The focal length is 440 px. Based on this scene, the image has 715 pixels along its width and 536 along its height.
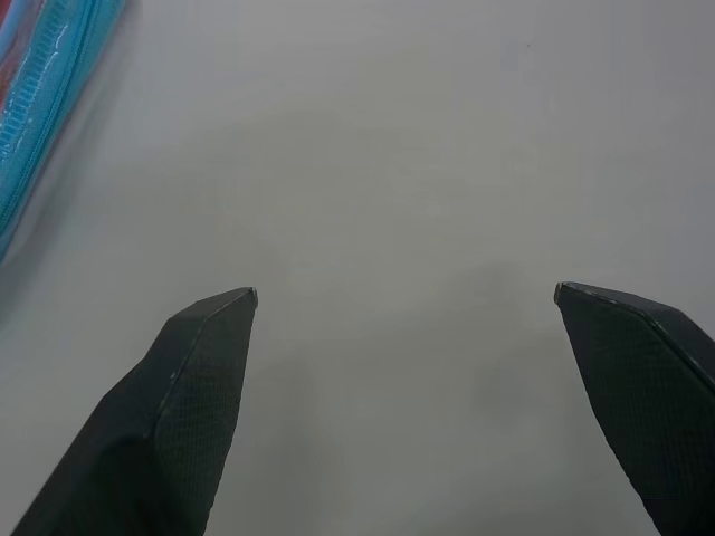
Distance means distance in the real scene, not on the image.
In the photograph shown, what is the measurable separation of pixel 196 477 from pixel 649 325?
0.075 meters

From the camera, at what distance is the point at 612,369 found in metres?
0.079

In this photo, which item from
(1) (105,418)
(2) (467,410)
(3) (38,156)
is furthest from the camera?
(3) (38,156)

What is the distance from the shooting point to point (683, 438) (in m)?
0.063

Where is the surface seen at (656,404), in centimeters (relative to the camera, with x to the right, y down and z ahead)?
(4.7, 2.1, 6.8)

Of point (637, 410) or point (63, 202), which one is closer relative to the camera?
point (637, 410)

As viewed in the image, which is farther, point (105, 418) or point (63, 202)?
point (63, 202)

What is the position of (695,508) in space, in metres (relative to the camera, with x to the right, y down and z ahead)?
(0.048, 0.033, 0.061)

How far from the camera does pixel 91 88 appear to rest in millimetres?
161

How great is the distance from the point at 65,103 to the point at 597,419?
0.572ft

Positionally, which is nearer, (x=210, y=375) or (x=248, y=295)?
(x=210, y=375)

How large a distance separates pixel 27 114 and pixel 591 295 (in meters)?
0.162

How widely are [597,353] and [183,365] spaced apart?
0.242ft

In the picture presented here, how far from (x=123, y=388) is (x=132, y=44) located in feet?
0.516

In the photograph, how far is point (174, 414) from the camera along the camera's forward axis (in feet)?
0.201

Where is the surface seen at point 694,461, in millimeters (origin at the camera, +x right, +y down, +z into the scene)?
(48, 27, 61)

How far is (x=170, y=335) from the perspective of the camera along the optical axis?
0.070 m

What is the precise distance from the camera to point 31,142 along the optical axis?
5.39 inches

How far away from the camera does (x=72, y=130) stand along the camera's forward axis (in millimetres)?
159

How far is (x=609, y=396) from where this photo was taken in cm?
7.9

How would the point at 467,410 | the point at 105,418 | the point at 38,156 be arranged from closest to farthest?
the point at 105,418, the point at 467,410, the point at 38,156

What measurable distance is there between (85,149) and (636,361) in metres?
0.180

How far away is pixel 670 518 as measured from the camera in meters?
0.065
